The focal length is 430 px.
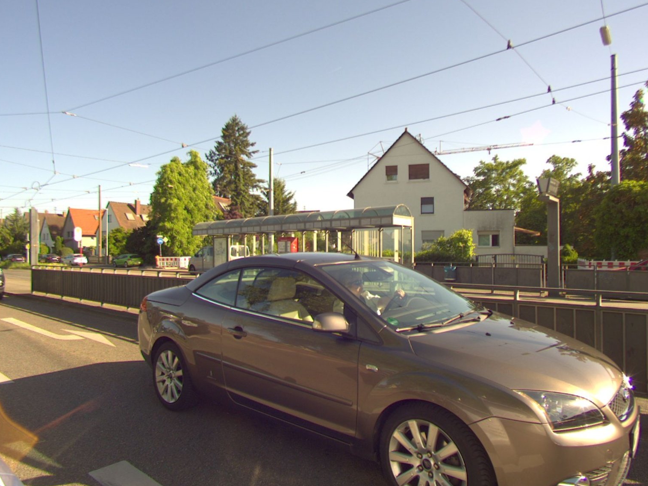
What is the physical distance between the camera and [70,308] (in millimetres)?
11061

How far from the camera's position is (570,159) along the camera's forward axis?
42598 mm

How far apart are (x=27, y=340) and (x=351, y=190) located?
31.6 metres

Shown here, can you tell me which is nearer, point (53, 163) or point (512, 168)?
point (53, 163)

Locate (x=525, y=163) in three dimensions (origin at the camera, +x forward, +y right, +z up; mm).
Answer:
(52540, 24767, 9518)

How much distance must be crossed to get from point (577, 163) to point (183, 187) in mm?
40310

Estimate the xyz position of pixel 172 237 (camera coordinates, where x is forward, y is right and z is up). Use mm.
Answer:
(44622, -15883, 632)

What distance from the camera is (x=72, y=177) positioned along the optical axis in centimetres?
2125

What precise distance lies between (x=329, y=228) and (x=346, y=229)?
1311 mm

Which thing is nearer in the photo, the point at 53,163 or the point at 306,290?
the point at 306,290

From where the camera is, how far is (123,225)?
70532 mm

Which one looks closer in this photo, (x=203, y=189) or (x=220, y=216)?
(x=203, y=189)

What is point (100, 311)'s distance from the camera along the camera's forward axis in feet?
32.9

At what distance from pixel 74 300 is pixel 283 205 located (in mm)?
52798

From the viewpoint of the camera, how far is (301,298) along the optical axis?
4.79 meters

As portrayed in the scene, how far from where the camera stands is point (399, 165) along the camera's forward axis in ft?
120

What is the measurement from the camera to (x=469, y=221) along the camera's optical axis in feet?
114

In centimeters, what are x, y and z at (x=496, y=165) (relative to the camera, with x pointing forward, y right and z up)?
(5441, 2208, 960)

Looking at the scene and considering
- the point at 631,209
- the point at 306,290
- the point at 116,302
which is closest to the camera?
the point at 306,290

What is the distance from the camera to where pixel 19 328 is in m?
8.27

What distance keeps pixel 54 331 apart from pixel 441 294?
7.43m

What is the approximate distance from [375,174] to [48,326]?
31060mm

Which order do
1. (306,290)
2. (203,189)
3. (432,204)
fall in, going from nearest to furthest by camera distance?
(306,290) → (432,204) → (203,189)
